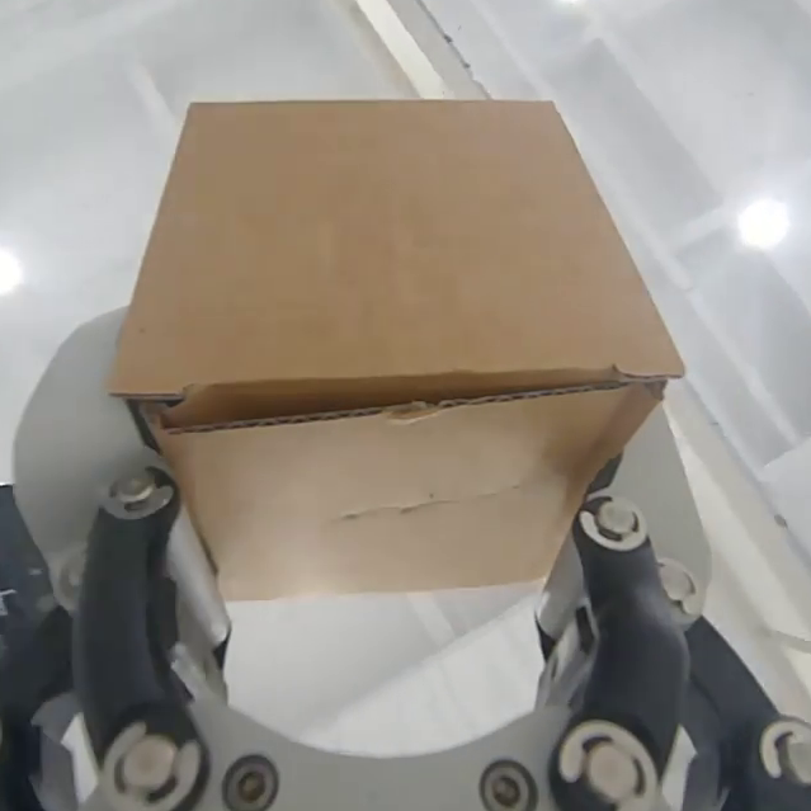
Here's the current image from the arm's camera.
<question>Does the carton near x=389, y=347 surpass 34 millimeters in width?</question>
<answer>Yes</answer>
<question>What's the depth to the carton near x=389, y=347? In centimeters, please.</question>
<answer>Roughly 8.5 centimeters</answer>
